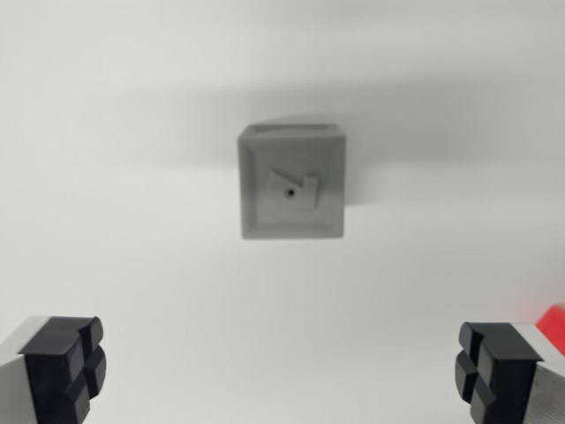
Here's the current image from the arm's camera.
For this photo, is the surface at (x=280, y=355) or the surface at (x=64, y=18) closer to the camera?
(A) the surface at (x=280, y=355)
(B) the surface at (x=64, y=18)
B

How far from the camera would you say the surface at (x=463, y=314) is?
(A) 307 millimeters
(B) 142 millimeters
A

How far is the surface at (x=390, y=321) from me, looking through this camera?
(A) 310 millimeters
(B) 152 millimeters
A

